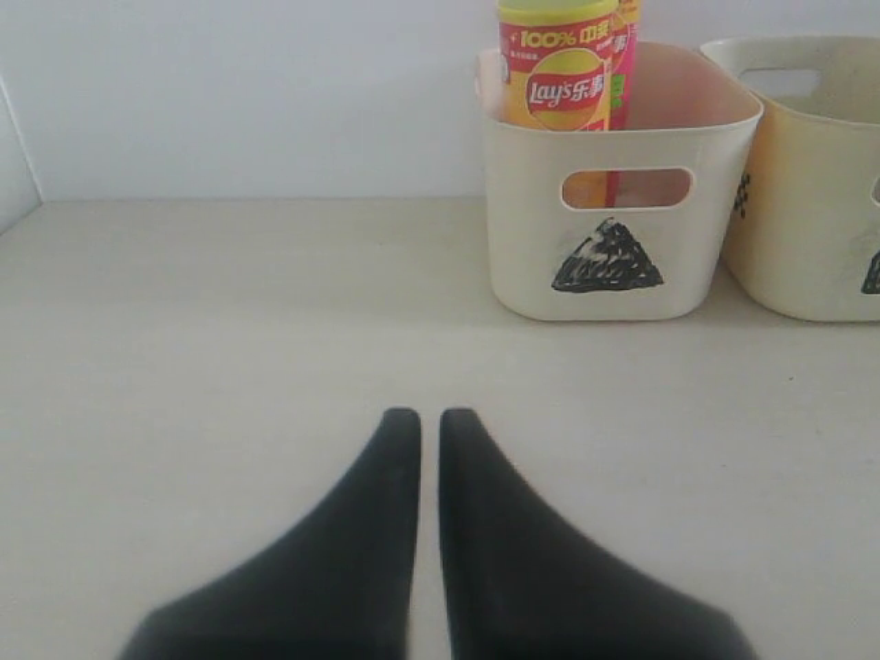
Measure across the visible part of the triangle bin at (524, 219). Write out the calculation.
Physical size ≈ 16.1 cm
Edge pixels: (485, 190), (741, 175)
Size in the image = sqrt((741 - 485)^2 + (190 - 175)^2) = 256 px
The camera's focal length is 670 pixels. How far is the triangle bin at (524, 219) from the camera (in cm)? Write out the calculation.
Depth = focal length * physical size / size in the image = 670 * 16.1 / 256 = 42.1 cm
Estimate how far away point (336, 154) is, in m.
0.674
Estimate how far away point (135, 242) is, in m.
0.632
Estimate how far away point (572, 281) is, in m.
0.460
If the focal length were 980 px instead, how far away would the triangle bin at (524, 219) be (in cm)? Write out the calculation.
Depth = focal length * physical size / size in the image = 980 * 16.1 / 256 = 61.6 cm
